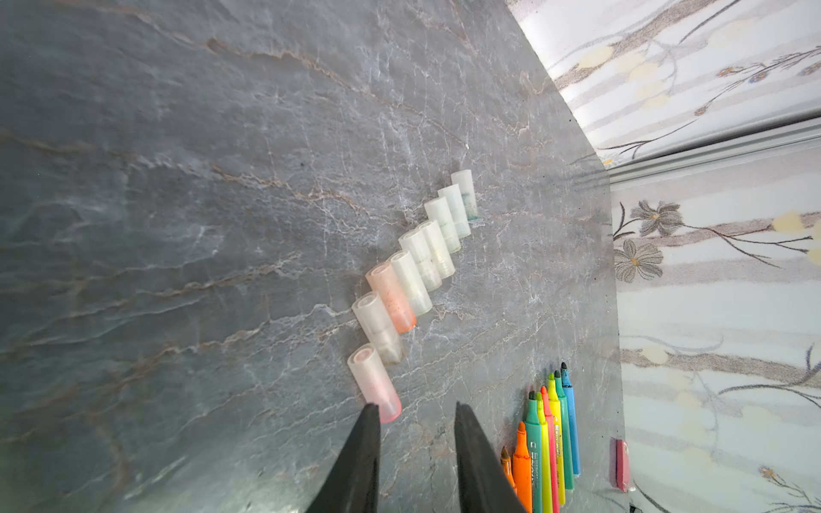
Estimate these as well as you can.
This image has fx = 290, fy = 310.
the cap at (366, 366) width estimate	1.5cm
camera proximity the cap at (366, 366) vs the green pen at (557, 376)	the cap
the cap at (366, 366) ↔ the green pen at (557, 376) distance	27.4cm
